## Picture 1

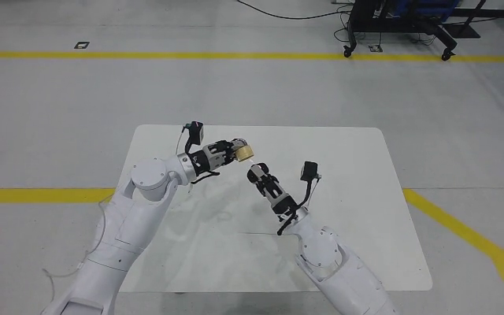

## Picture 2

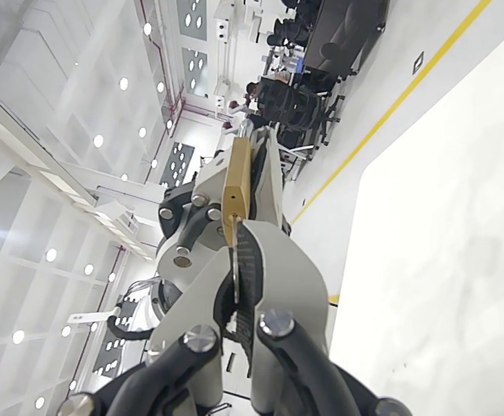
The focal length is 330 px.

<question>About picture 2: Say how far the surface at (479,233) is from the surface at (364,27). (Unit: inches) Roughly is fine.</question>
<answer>147</answer>
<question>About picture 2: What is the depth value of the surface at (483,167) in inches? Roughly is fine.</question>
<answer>14</answer>
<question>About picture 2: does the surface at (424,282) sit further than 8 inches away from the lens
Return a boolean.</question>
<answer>true</answer>
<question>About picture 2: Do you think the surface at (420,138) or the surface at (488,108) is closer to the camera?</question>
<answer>surface at (488,108)</answer>
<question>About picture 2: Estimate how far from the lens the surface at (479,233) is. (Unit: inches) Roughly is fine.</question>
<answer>13</answer>
